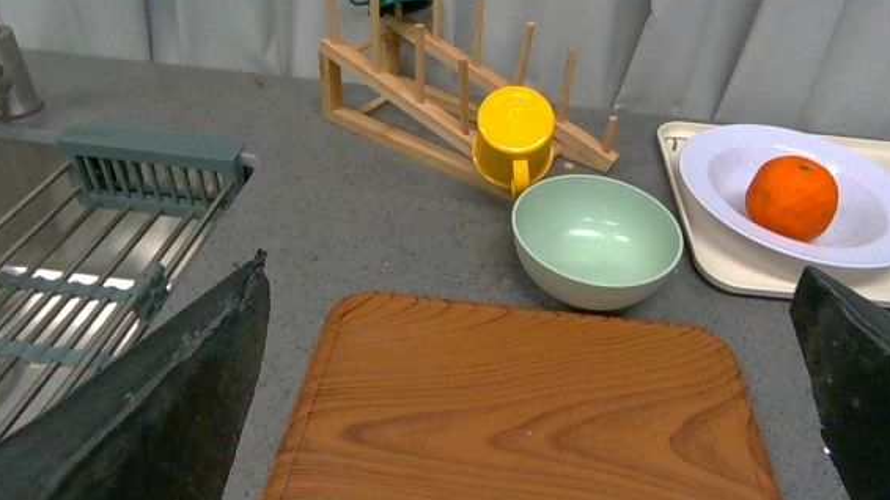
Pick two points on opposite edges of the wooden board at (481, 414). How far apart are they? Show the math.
Actual size ≈ 31.0 cm
Opposite edges: (291, 414), (753, 414)
Size in the image = 753 - 291 = 462 px
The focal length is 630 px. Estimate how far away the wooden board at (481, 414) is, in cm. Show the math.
Distance = focal length * actual size / size in the image = 630 * 31.0 / 462 = 42.3 cm
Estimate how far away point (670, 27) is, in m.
0.718
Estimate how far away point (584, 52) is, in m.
0.752
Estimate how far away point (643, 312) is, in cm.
50.9
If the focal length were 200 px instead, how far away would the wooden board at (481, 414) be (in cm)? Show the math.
Distance = focal length * actual size / size in the image = 200 * 31.0 / 462 = 13.4 cm
